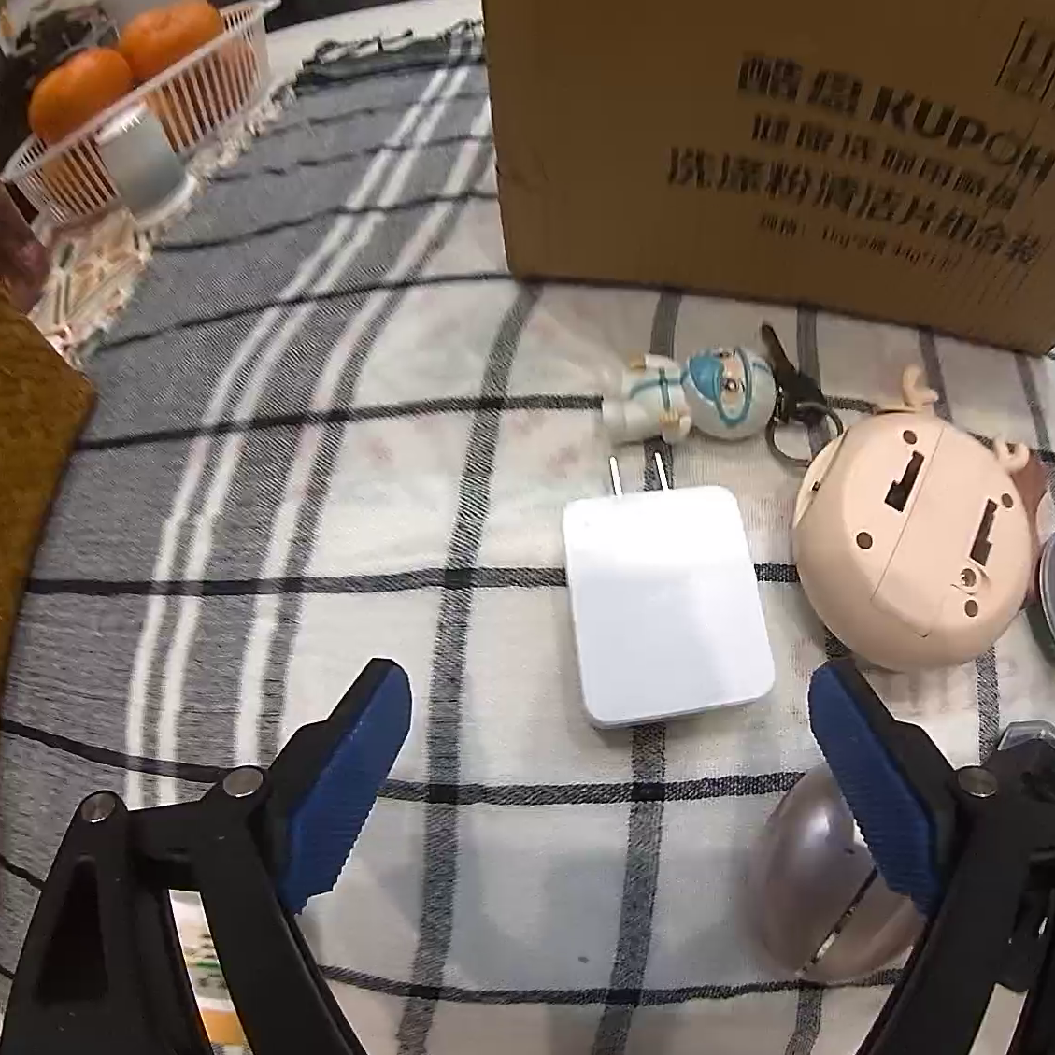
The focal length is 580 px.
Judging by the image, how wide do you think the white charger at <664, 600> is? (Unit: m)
0.043 m or so.
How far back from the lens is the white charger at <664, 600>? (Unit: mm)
About 127 mm from the camera.
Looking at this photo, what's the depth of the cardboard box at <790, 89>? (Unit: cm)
11.2 cm or so.
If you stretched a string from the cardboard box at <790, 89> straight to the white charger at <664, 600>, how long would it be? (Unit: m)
0.132 m or so.
